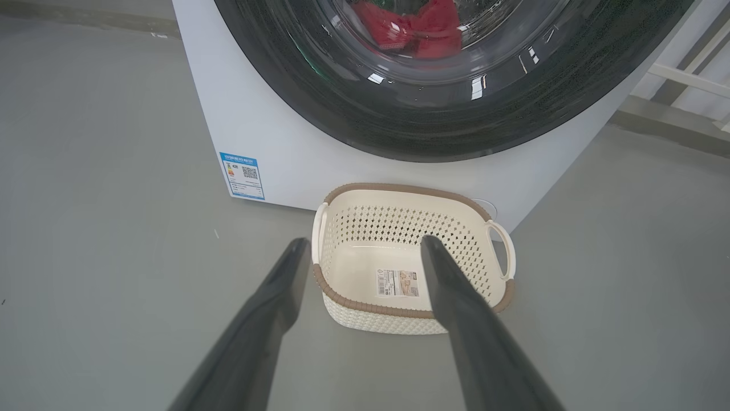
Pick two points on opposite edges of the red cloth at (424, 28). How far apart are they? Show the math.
True size ≈ 12.7 cm
Edge pixels: (367, 30), (457, 28)
Size in pixels = √((457 - 367)² + (30 - 28)²) = 90 px
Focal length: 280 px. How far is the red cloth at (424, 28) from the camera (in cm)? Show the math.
Depth = focal length × true size / size in pixels = 280 × 12.7 / 90 = 39.5 cm
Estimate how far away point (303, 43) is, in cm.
32.5
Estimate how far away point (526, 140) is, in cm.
36.2
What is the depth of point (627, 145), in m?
1.07
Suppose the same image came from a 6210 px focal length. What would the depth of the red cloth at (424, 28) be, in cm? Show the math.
Depth = focal length × true size / size in pixels = 6210 × 12.7 / 90 = 876.3 cm
